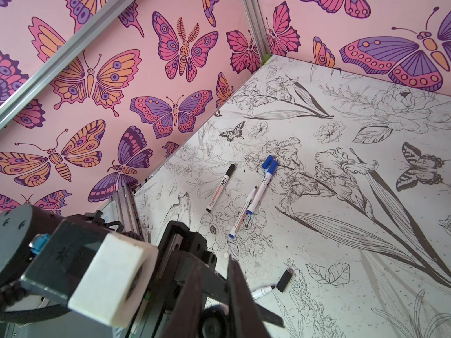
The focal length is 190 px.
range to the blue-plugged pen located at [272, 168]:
46.0 cm
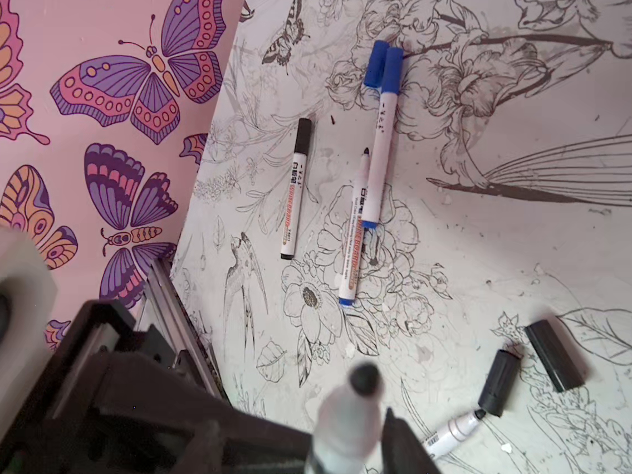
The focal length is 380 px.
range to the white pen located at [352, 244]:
31.6 cm
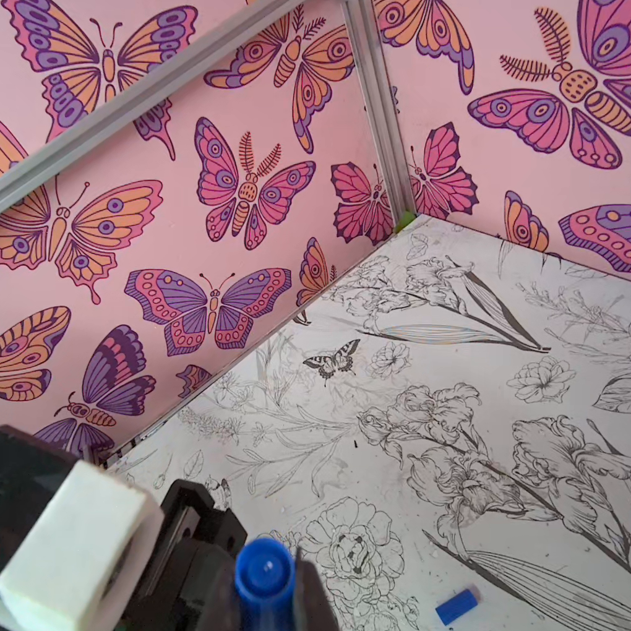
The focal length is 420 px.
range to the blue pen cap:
8.3 cm
